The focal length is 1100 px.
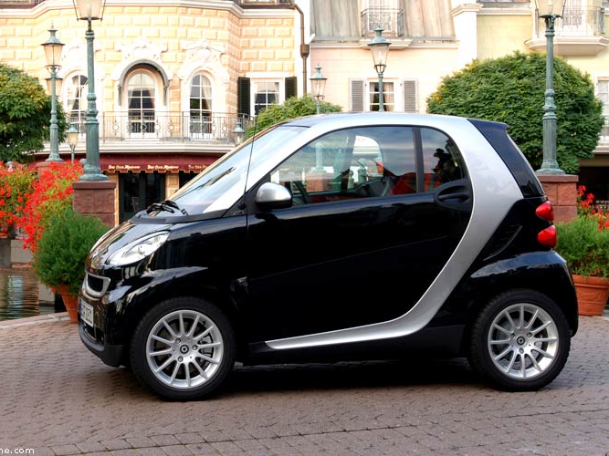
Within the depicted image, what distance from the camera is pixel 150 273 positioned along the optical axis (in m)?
7.15

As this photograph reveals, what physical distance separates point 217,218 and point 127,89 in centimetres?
3182

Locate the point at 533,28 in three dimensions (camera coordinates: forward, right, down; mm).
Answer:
(39639, 8294, -7220)

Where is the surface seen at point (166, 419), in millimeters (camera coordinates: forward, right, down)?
(6693, -842, 1174)

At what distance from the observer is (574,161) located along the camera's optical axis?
35.4 m

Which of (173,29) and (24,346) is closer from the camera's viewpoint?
(24,346)

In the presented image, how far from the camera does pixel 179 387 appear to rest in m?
7.19

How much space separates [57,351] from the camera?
968 cm

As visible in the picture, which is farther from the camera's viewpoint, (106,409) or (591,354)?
(591,354)

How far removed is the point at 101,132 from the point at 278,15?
764cm

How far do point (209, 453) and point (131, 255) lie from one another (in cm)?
184

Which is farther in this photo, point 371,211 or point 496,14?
point 496,14

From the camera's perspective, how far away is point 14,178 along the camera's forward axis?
2323 centimetres

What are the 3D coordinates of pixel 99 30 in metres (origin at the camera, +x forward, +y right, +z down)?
(37.83, -7.09, -6.82)

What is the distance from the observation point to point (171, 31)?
3795cm

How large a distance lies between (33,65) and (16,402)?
1312 inches

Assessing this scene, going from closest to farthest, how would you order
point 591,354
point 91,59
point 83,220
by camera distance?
point 591,354
point 83,220
point 91,59

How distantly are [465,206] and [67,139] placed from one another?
3171 cm

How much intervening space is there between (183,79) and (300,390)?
3125 cm

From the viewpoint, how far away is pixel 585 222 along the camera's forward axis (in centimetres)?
1301

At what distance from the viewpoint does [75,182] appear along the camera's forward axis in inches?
507

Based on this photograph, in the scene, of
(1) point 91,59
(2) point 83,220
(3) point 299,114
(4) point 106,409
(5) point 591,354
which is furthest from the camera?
(3) point 299,114

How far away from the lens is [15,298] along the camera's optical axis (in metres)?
16.3
